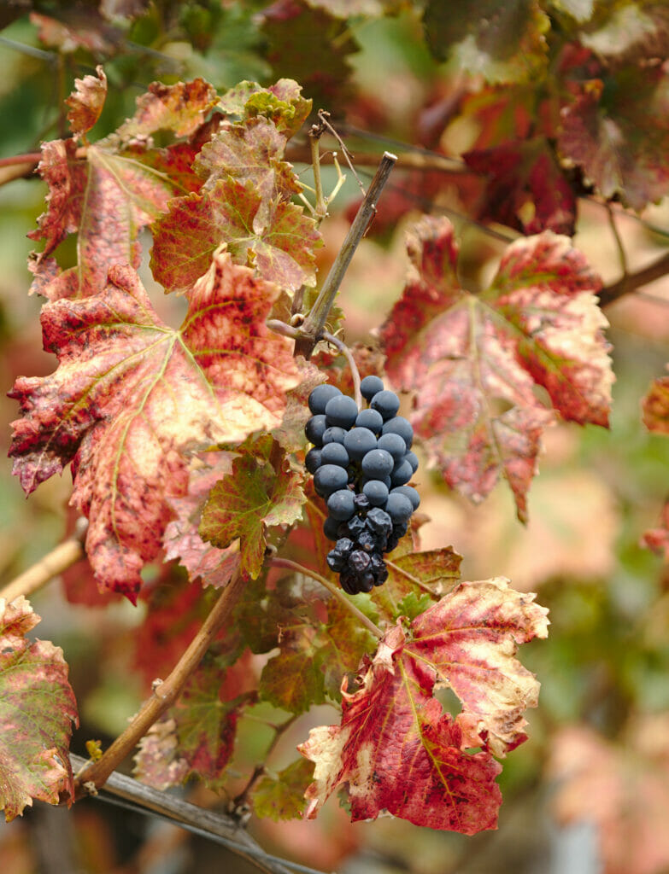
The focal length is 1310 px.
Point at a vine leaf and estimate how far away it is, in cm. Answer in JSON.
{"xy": [147, 404], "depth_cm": 56.8}
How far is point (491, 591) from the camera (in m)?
0.600
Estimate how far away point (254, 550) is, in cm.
57.1
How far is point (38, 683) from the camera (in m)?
0.623
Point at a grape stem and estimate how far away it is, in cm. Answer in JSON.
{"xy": [343, 262], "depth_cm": 57.4}
